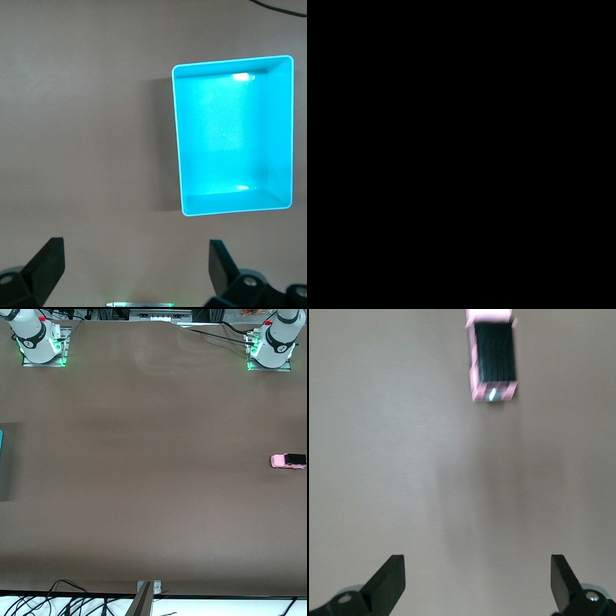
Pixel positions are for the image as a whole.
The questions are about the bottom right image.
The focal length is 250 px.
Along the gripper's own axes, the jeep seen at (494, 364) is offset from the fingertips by 0.010 m to the right, 0.164 m up and 0.127 m forward.
